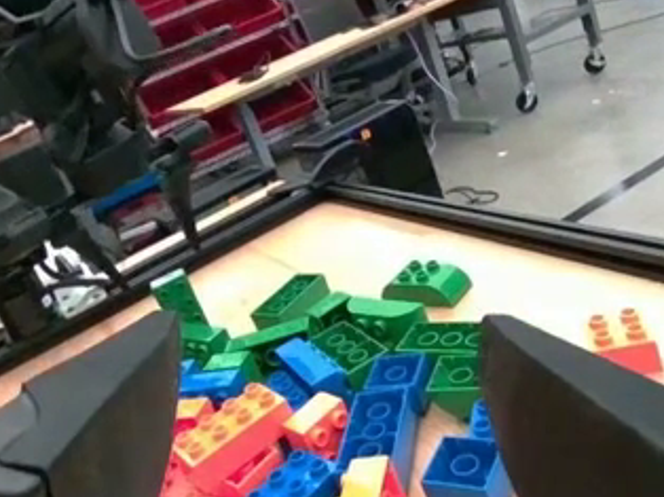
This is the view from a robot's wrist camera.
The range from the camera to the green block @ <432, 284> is 50 cm.
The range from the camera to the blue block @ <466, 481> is 31 cm.
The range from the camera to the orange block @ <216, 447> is 37 cm.
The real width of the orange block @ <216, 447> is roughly 3 cm.
